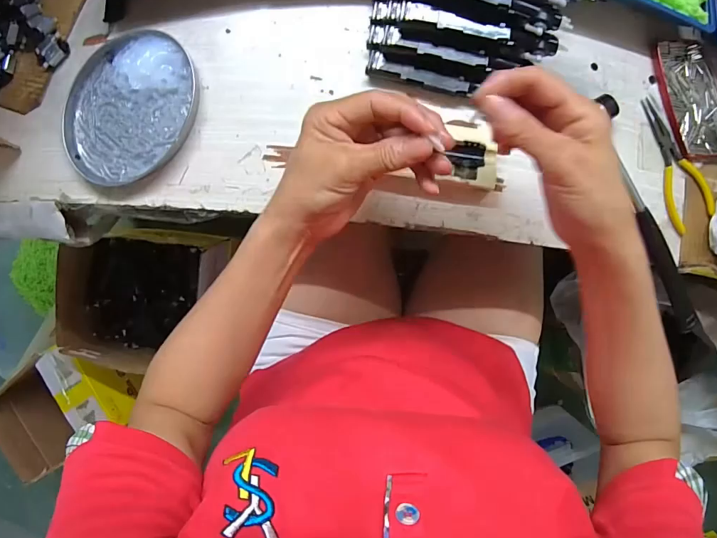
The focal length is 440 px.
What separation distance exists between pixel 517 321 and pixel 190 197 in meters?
0.358

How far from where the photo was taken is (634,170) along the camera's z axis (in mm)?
333

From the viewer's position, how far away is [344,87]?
0.339 metres

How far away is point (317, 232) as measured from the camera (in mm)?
274

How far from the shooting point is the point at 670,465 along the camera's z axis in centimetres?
21.9

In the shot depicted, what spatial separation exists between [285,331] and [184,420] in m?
0.179

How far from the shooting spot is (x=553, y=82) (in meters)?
0.204

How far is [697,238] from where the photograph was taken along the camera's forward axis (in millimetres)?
330

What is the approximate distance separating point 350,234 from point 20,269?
42.96 inches

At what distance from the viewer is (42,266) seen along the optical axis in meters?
0.965

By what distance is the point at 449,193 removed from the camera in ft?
1.119

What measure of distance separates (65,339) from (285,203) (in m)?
0.657

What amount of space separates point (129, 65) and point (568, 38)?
395 millimetres

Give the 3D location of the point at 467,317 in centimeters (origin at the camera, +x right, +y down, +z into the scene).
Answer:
(12.0, 5.3, 47.1)

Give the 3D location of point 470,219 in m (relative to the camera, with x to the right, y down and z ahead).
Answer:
(0.090, -0.040, 0.344)

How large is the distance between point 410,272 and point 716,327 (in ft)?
1.386

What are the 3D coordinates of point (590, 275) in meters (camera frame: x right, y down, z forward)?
(0.146, 0.003, 0.249)

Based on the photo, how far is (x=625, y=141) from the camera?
1.088ft
